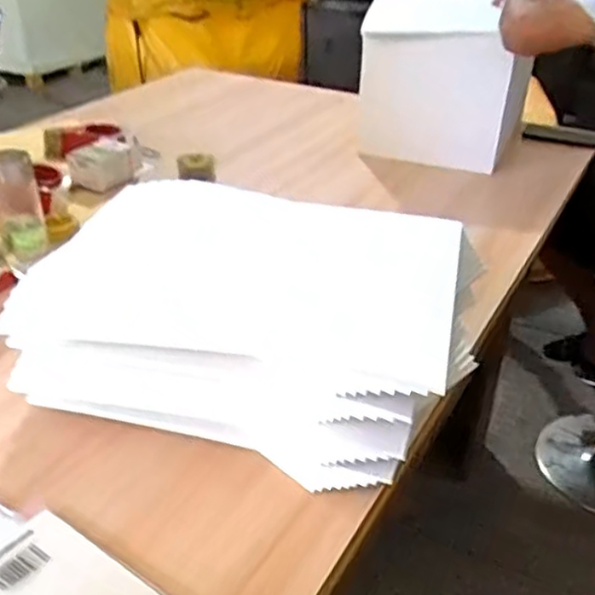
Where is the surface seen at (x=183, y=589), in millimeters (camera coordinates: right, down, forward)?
(-100, 256, 581)

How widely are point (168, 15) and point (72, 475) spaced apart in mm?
2388

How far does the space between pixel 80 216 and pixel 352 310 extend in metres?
0.757

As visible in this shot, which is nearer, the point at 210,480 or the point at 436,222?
the point at 210,480

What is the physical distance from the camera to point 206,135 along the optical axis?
2.076m

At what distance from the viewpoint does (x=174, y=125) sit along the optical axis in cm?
204.6

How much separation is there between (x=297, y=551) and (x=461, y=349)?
36.2 cm

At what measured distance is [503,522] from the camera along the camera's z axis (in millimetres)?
1738

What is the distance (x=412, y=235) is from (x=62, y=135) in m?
0.945

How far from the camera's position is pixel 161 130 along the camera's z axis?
6.745 feet

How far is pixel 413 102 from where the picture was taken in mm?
1440

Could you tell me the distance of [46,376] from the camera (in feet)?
2.331

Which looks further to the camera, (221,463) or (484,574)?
(484,574)

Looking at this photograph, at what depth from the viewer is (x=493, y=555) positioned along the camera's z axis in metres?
1.669

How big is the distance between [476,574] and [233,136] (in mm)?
1406

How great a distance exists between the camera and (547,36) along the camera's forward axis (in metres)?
1.238

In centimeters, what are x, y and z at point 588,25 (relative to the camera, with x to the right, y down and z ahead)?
(49.1, -45.8, 114.1)

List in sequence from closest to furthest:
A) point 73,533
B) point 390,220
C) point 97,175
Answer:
point 73,533, point 390,220, point 97,175

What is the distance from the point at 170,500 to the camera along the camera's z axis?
2.133ft

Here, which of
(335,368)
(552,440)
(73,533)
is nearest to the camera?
(73,533)

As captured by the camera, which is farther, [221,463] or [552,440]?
[552,440]

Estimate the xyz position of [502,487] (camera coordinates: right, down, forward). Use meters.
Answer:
(0.556, 0.514, 1.807)

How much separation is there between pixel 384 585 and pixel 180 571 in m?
1.097
